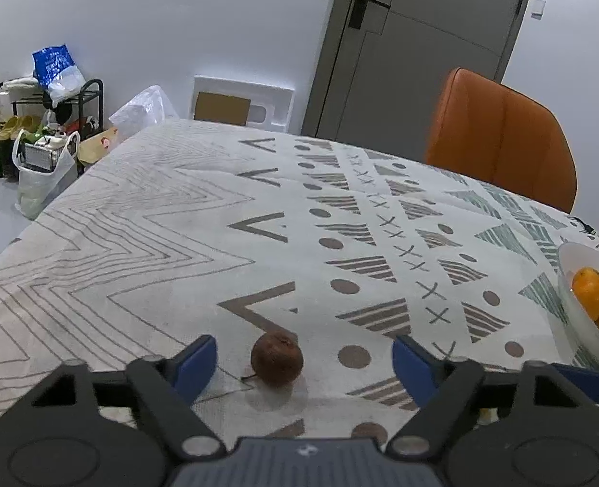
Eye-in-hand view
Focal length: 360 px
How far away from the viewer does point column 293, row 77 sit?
147.2 centimeters
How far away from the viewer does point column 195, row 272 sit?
20.6 centimeters
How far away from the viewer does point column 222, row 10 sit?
127.9 centimeters
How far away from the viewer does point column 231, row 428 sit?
13.7 centimeters
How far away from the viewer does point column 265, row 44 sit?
138.2 centimeters
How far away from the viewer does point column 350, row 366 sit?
17.9 centimeters
